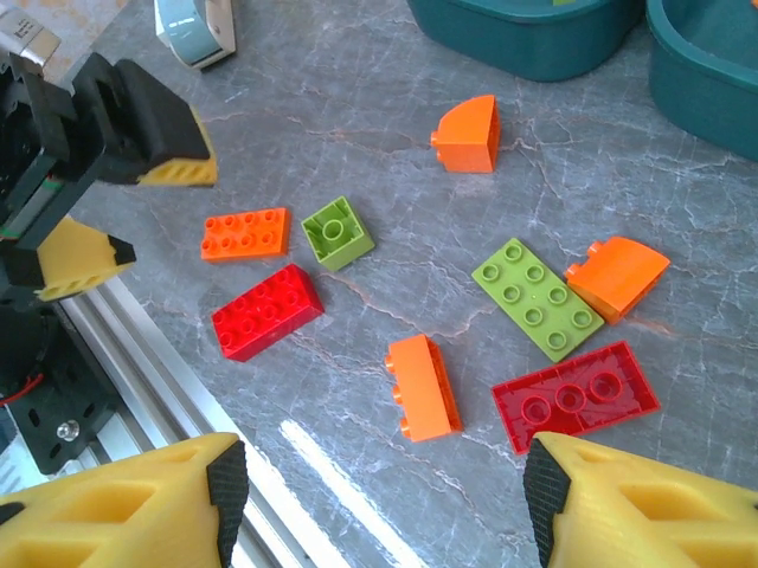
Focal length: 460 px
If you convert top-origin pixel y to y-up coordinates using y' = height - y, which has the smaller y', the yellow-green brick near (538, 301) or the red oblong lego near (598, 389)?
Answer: the red oblong lego
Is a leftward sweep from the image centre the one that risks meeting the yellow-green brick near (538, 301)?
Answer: no
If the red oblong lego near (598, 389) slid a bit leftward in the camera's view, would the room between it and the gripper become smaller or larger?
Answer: smaller
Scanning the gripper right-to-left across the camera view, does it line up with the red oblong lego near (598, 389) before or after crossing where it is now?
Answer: before
